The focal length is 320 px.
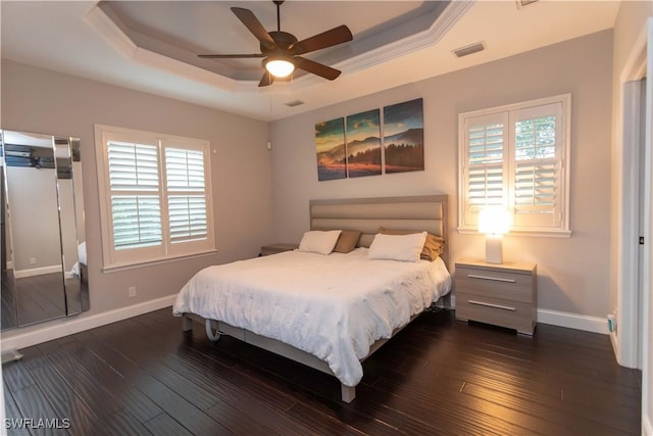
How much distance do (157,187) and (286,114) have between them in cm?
228

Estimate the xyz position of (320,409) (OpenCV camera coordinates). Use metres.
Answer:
(-0.04, 1.28, 2.15)

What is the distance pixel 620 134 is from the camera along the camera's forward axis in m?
2.50

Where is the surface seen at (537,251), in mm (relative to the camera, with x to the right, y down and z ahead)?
(2174, 347, 3318)

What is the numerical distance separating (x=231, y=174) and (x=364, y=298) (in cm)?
346

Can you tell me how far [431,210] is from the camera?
385cm

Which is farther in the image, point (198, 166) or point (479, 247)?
point (198, 166)

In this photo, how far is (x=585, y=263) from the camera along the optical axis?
310 cm

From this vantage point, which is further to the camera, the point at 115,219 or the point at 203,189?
the point at 203,189

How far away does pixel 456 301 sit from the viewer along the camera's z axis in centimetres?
346

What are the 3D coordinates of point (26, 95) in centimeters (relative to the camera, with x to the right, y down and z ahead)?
(-296, -121, 317)

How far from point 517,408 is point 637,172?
6.42 ft

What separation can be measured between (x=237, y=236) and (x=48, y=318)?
2.44m

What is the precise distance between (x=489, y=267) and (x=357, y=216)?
1826 mm

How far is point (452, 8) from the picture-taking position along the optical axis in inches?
102

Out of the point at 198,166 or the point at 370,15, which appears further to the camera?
the point at 198,166

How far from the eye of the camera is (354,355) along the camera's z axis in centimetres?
215

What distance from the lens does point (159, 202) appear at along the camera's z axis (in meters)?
4.16

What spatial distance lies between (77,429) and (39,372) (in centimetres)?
105

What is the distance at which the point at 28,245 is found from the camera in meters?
3.17

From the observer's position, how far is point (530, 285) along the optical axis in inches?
119

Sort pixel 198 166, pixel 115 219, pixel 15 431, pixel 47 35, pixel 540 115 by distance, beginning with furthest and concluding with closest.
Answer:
1. pixel 198 166
2. pixel 115 219
3. pixel 540 115
4. pixel 47 35
5. pixel 15 431

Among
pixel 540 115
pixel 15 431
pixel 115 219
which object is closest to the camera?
pixel 15 431
